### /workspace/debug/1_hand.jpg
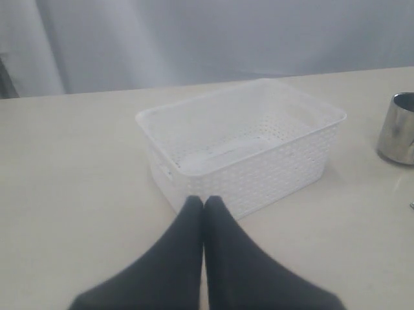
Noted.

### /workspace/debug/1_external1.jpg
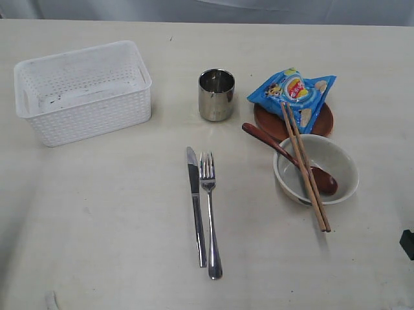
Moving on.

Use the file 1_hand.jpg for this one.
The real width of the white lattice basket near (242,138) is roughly 0.242 m.
